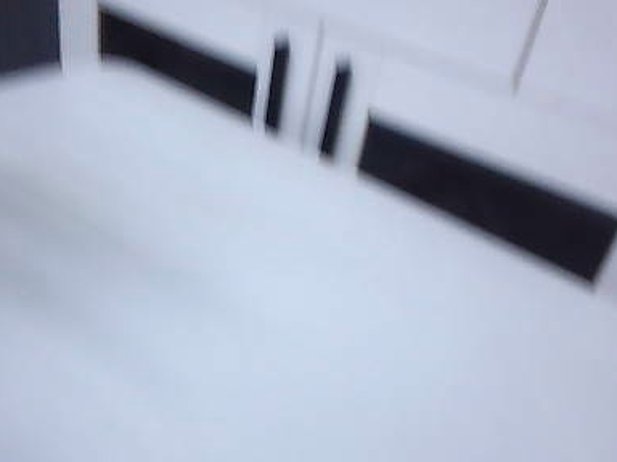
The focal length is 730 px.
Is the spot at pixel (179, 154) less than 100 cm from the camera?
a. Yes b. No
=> a.
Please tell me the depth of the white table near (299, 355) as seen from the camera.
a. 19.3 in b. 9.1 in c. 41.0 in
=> a.
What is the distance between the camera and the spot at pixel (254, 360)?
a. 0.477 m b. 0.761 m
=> a.
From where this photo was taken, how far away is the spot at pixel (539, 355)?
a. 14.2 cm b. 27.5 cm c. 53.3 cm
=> c.
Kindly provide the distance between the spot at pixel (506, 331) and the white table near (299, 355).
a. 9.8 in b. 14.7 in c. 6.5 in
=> c.
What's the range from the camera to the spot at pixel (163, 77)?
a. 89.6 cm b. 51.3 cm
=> a.
